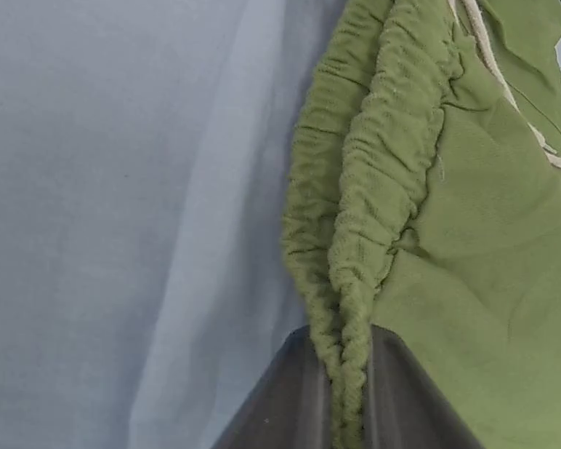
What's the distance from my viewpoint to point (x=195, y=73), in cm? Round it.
8 cm
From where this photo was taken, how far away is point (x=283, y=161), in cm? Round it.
10 cm
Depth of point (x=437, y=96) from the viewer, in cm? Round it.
10 cm
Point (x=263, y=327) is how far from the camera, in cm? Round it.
10 cm
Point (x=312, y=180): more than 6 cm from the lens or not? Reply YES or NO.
YES
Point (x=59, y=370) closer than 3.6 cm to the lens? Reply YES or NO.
NO
